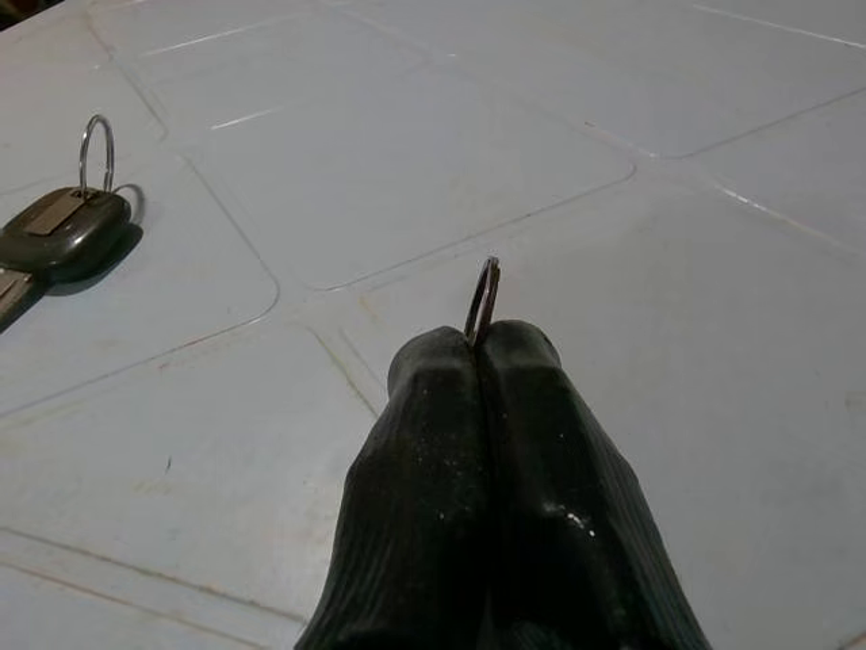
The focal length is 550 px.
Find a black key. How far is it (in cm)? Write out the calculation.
Pixel: (62, 232)
Edge pixels: (30, 205), (102, 264)
Size in pixels = sqrt((102 - 30)^2 + (264 - 205)^2) = 93 px
Real size ≈ 2.8 cm
Distance = focal length * real size / size in pixels = 550 * 2.8 / 93 = 16.6 cm
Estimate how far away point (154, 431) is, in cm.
11.8
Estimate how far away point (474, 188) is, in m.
0.17
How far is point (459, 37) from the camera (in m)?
0.26
